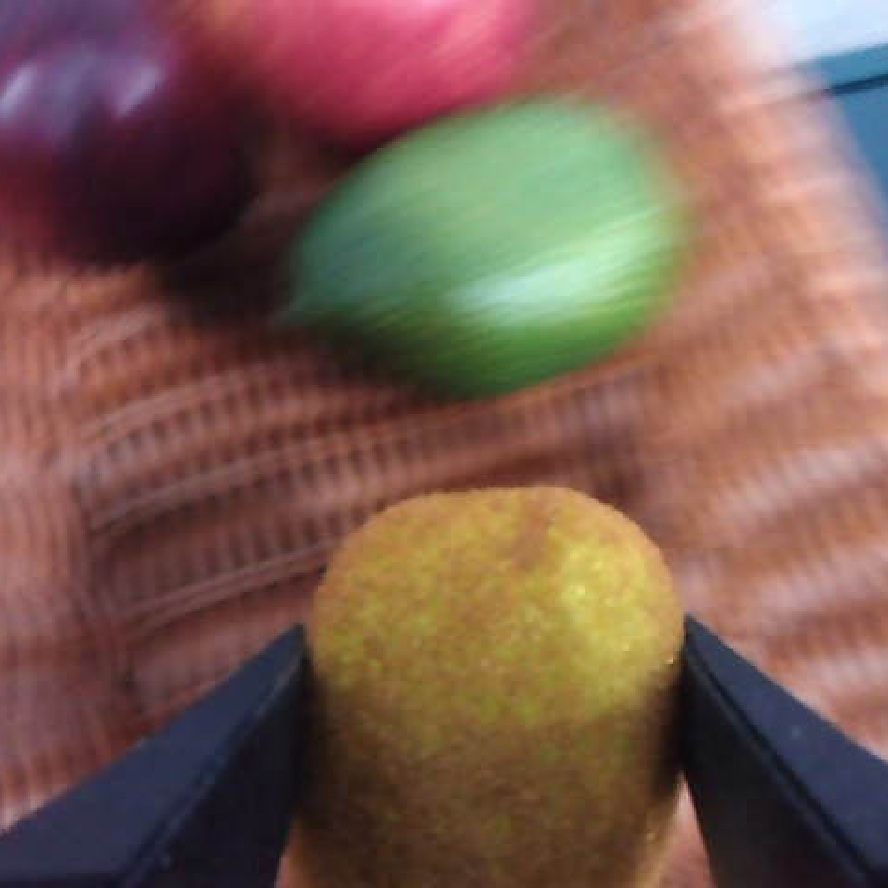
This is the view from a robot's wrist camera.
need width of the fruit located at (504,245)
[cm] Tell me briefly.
Around 5.5 cm across.
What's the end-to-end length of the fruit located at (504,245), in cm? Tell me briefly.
around 8.4 cm
